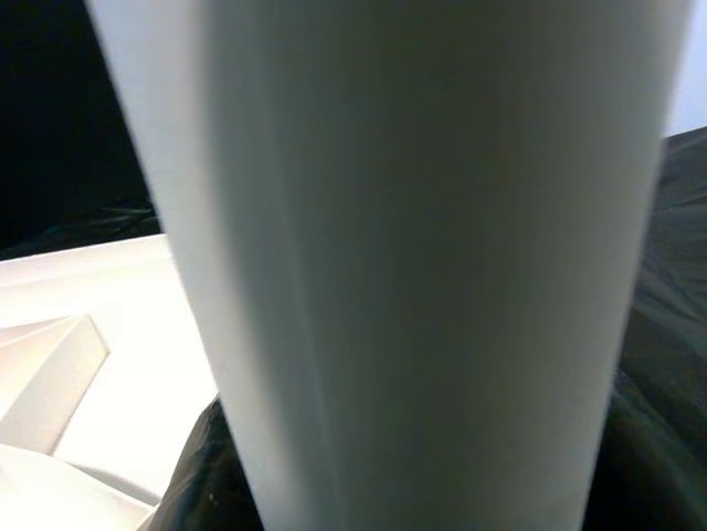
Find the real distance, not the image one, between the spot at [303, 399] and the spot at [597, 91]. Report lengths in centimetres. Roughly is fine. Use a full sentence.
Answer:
The direct distance between the spot at [303, 399] and the spot at [597, 91] works out to 5 cm.
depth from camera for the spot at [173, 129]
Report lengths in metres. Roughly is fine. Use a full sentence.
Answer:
The z-distance from the camera to the spot at [173, 129] is 0.05 m.
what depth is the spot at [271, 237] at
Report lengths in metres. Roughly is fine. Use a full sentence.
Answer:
The spot at [271, 237] appears at a camera distance of 0.05 m.
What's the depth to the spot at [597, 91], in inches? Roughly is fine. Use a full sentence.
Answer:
Along the camera's viewing axis, the spot at [597, 91] is 2 in out.
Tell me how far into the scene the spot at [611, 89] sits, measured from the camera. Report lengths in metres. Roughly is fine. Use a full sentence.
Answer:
From the viewpoint of this photo, the spot at [611, 89] is 0.07 m away.
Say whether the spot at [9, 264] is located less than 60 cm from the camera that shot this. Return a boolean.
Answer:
True
